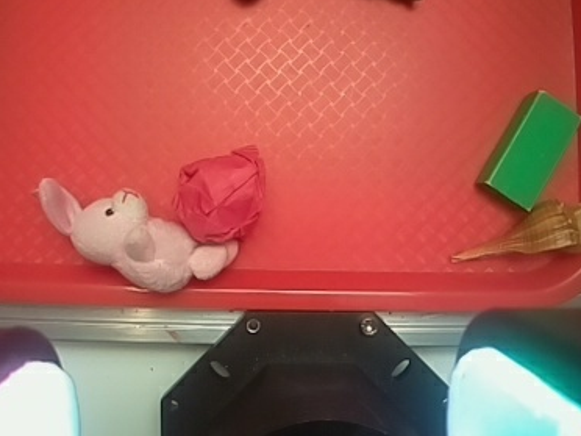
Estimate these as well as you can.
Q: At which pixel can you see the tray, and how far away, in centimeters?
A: column 55, row 21, 27.0 centimeters
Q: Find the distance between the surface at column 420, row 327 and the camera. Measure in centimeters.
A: It's 29.1 centimeters away.
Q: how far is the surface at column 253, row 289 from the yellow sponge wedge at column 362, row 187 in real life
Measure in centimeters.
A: I can't find the yellow sponge wedge in this picture.
